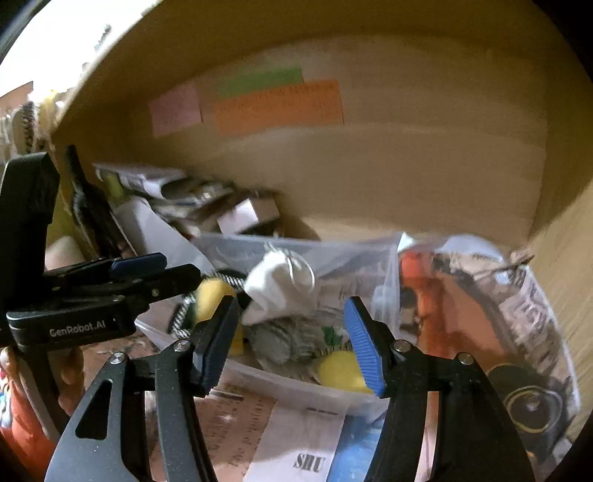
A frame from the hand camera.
white cloth position in the image: (278, 289)
estimated depth of the surface at (159, 129): 37.3 cm
the surface at (141, 244) distance from the surface at (345, 431): 36.5 cm
distance camera to the grey cloth located at (282, 341): 18.0 cm
pixel of the bin: (297, 389)
